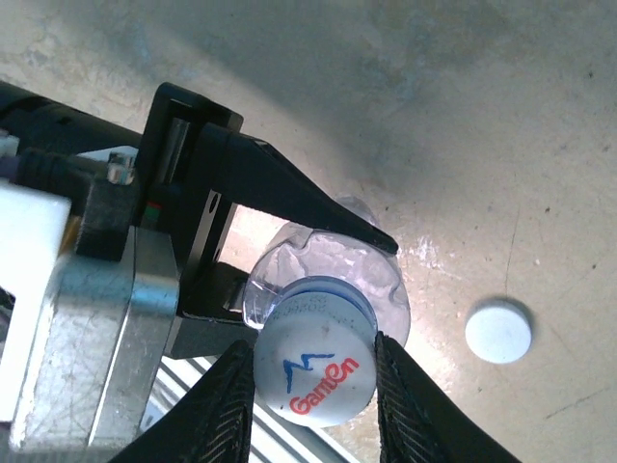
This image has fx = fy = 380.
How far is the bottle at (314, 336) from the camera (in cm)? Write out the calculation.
Actual size ≈ 5.6 cm
Endpoints: (278, 414), (359, 241)
Size in pixels = √((359 - 278)² + (414 - 241)²) = 191 px
Distance from the camera = focal length · actual size / size in pixels = 380 · 5.6 / 191 = 11.1 cm
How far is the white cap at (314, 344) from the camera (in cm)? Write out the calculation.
Actual size ≈ 3.3 cm
Endpoints: (314, 291), (314, 426)
Size in pixels = 426 - 291 = 135 px
Distance from the camera = focal length · actual size / size in pixels = 380 · 3.3 / 135 = 9.3 cm
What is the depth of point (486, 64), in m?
0.229
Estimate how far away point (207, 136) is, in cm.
12.2
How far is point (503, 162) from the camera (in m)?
0.234
